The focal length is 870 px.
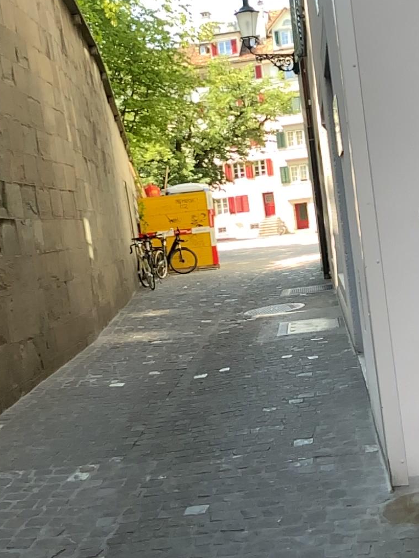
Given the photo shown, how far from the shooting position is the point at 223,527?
3.59m

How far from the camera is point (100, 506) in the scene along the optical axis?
407 cm

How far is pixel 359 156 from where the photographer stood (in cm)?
365

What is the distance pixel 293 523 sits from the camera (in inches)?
138

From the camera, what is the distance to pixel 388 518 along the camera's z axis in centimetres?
339

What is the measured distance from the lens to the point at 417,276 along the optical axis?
3.57 m

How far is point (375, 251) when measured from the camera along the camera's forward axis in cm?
365

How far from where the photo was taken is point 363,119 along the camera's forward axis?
3571 millimetres
